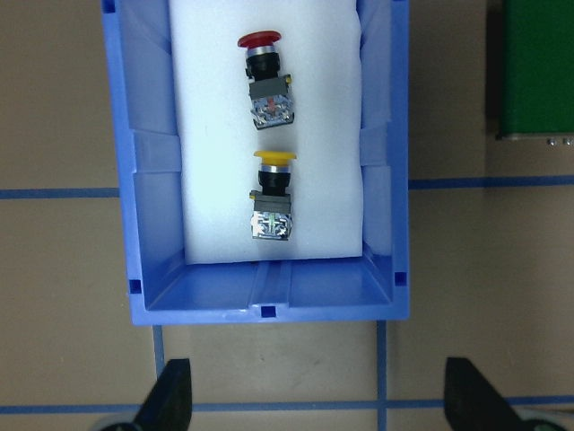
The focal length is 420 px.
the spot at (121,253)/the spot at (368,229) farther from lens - the spot at (121,253)
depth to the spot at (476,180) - 41.8 centimetres
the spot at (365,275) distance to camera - 35.7 centimetres
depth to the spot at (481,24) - 39.8 centimetres
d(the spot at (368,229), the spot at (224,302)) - 14.1 centimetres
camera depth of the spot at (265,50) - 34.6 centimetres
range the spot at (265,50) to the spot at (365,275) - 20.7 centimetres
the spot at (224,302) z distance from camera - 31.4 centimetres
